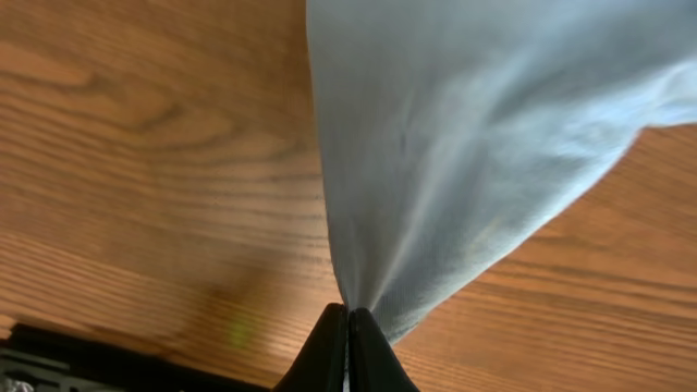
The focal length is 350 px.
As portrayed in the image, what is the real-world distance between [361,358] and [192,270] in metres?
0.185

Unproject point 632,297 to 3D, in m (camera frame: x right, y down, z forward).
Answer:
(0.168, 0.060, 0.208)

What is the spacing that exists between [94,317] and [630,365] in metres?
0.369

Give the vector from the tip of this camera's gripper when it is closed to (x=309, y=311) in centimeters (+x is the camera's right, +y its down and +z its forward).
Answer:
(-2.5, 4.1, 13.6)

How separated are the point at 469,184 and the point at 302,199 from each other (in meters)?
0.088

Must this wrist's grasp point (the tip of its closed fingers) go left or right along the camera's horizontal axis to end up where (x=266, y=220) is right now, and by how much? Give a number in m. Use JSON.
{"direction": "left", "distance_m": 0.046}

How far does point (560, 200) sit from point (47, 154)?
270 mm

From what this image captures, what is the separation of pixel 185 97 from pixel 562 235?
207mm

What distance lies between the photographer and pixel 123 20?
0.501 feet

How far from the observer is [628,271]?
199 mm

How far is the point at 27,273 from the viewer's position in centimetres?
22.9

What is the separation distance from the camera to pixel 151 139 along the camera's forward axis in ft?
0.588

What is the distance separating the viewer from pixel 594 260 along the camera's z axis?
197 mm

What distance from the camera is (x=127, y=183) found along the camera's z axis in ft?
0.631

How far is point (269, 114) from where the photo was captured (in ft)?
0.555

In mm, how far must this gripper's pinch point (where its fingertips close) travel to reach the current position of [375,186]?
98

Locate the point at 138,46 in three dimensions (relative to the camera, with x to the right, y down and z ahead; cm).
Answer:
(-9.5, -6.8, 15.8)

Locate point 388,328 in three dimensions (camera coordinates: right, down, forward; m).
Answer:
(0.025, 0.085, 0.229)

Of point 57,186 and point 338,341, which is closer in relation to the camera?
point 338,341

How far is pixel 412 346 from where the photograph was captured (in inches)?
9.45

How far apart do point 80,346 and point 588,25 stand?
14.45 inches

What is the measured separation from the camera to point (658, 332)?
0.220 metres

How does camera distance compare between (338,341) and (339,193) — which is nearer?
(338,341)

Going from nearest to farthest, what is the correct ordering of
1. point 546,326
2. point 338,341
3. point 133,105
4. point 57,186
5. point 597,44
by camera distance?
1. point 338,341
2. point 597,44
3. point 133,105
4. point 57,186
5. point 546,326

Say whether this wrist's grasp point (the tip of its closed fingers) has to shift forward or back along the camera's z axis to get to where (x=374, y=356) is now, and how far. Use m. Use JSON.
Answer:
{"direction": "back", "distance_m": 0.030}

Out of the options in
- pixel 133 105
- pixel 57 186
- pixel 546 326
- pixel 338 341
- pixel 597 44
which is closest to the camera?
pixel 338 341

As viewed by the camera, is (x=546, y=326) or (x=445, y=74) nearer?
(x=445, y=74)
